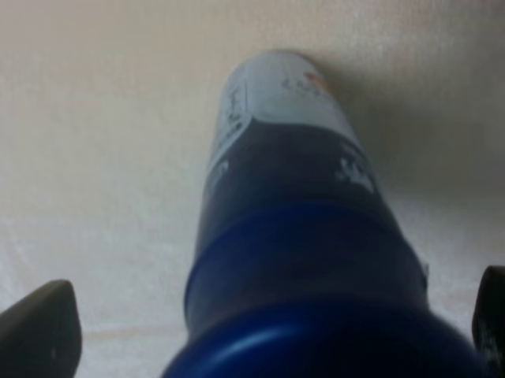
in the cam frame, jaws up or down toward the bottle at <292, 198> Up
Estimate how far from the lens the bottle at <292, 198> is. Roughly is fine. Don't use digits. Nine centimetres
